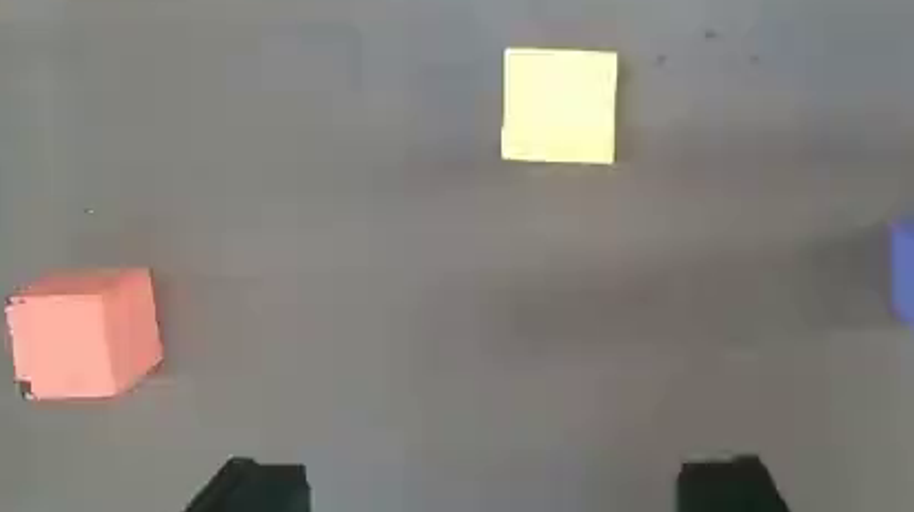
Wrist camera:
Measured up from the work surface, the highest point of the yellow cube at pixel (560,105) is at 62 mm.
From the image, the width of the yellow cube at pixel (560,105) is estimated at 60 mm.
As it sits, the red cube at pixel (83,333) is 69 mm tall.
